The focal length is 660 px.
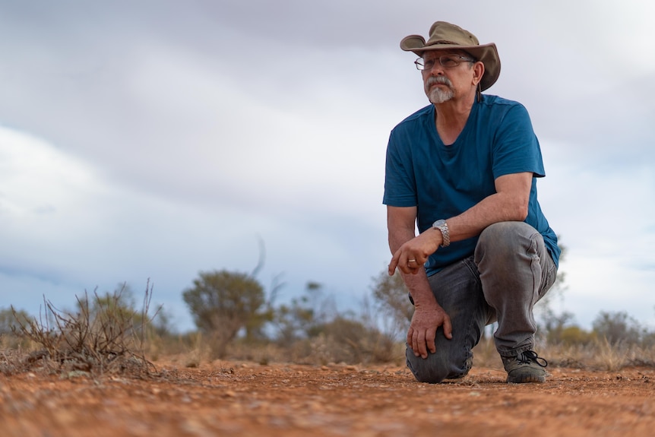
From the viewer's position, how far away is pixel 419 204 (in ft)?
15.0

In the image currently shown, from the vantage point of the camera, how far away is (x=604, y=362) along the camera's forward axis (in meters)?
6.73

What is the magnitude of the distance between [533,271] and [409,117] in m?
1.46

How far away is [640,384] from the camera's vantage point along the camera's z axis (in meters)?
4.34

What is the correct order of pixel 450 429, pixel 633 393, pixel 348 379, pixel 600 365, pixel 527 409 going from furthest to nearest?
pixel 600 365 > pixel 348 379 > pixel 633 393 > pixel 527 409 > pixel 450 429

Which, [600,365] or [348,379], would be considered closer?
[348,379]

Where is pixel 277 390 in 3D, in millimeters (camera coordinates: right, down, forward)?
(-212, 732, 2824)

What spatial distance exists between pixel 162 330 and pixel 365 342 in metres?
9.34

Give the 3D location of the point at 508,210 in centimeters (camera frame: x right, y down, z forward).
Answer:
(108, -5, 394)

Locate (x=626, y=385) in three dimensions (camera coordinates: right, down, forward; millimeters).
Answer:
(1868, 1044, 4137)

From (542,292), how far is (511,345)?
501 millimetres

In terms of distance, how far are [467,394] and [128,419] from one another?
4.91 ft

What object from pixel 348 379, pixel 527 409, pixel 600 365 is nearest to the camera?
pixel 527 409

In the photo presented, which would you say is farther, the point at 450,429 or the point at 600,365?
the point at 600,365

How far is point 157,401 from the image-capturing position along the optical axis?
2279mm

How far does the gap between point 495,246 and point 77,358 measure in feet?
7.71

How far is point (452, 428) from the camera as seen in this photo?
1.96 meters

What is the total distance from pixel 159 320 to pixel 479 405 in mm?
15533

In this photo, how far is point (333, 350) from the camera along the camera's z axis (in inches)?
346

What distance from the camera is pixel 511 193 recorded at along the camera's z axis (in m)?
3.96

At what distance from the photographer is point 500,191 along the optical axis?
402cm

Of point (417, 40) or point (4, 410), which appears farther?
point (417, 40)

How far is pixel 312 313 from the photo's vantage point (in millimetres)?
18594
